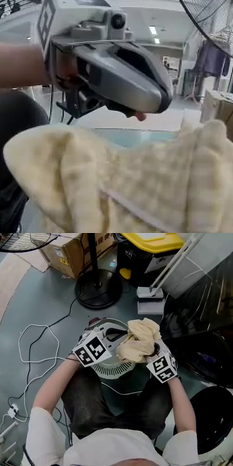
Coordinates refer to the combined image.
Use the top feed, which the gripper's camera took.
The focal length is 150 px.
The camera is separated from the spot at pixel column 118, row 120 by one hundred eighty-one centimetres.
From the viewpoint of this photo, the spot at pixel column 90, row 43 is eighteen centimetres away.
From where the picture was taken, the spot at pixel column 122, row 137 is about one hundred thirty-eight centimetres away.
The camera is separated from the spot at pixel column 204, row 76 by two hundred eighty centimetres.
